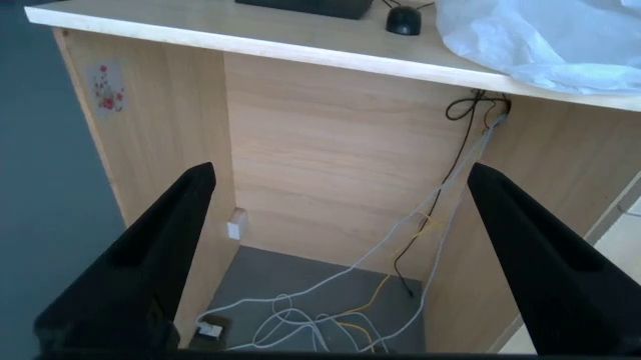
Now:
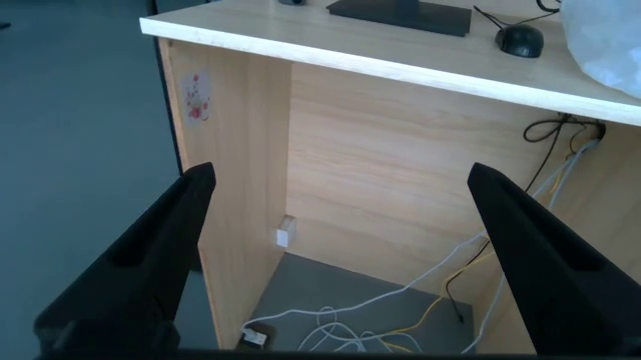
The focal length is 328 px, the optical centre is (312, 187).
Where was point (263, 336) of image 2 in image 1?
[219, 328]
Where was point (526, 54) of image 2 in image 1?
[406, 32]
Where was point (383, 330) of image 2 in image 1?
[336, 311]
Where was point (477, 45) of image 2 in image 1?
[370, 26]
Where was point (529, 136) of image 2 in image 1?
[450, 115]
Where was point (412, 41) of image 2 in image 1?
[305, 25]
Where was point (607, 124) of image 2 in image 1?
[512, 99]
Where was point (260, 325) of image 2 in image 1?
[215, 317]
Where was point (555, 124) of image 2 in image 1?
[471, 102]
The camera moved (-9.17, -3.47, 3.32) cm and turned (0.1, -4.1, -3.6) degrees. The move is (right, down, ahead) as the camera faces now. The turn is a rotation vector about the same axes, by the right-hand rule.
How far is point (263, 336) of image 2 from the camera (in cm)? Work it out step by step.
Same point in image 1: (219, 328)
Lens distortion: small
With the camera's turn undone = (219, 328) rotated by (-0.1, 4.1, 3.6) degrees = (235, 321)
Parallax in x = 235 - 263 = -28 px
Pixels from centre = 235 - 312 = -77 px
Depth = (focal length * move right - pixels from centre * move ahead) / parallax = (328 * (-9.17) - (-77) * 3.32) / (-28) = (-3007.76 - (-255.64)) / (-28) = -2752.12 / (-28) = 98.3 cm
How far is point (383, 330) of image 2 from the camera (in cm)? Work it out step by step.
Same point in image 1: (336, 311)
Lens distortion: small
With the camera's turn undone = (336, 311) rotated by (-0.1, 4.1, 3.6) degrees = (352, 315)
Parallax in x = 352 - 383 = -31 px
Pixels from centre = 352 - 312 = 40 px
Depth = (focal length * move right - pixels from centre * move ahead) / parallax = (328 * (-9.17) - 40 * 3.32) / (-31) = (-3007.76 - 132.8) / (-31) = -3140.56 / (-31) = 101.3 cm
